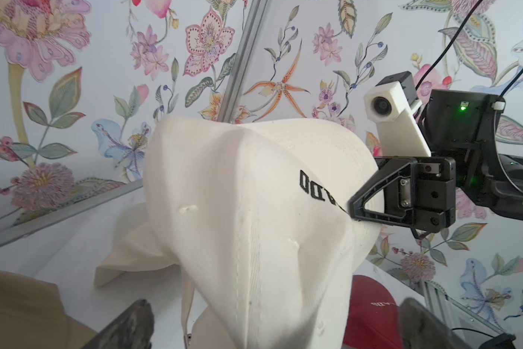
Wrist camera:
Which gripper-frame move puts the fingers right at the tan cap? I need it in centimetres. left by 24.6 centimetres; down by 13.4 centimetres; forward by 7.6 centimetres
